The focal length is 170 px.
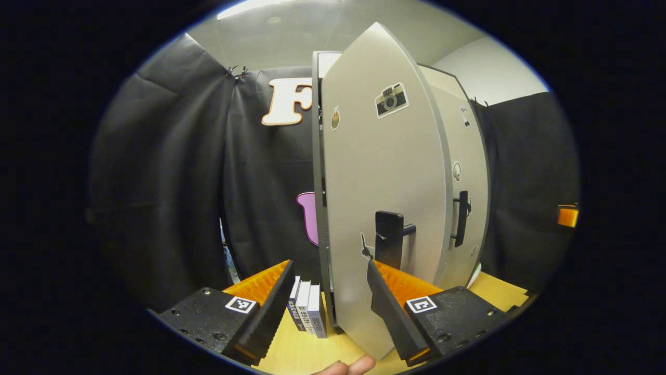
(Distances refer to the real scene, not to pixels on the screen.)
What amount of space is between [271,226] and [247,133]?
47.5cm

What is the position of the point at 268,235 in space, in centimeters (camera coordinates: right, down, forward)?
(-27.6, 22.6, 66.0)

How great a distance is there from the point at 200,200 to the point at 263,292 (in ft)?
1.829

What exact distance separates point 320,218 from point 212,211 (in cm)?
46.6

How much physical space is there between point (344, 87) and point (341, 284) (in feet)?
1.450

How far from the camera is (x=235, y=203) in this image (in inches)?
24.03

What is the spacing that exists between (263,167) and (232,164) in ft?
0.458

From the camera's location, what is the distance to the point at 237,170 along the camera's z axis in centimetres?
61.8

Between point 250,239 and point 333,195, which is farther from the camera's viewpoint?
point 250,239

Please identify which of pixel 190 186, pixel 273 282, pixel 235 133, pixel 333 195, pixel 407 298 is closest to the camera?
pixel 407 298

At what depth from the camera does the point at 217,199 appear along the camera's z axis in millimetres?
543

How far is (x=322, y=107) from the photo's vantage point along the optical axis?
12.97 inches

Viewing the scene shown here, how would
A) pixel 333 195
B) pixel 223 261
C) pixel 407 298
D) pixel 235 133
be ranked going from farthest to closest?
pixel 235 133
pixel 223 261
pixel 333 195
pixel 407 298

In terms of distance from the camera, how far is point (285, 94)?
2.091ft

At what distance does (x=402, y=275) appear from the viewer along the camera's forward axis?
0.105 m

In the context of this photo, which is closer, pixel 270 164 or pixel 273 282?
pixel 273 282

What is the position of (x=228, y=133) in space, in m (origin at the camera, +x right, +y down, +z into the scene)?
(-0.456, -0.285, 0.595)

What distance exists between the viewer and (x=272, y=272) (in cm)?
11.2

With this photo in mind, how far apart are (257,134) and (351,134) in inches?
22.31

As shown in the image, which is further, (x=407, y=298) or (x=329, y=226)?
(x=329, y=226)

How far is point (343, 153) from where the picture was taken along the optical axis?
0.874 feet

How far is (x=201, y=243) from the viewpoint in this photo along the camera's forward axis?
0.420 meters

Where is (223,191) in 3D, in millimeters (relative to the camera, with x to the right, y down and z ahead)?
(-448, 10, 589)
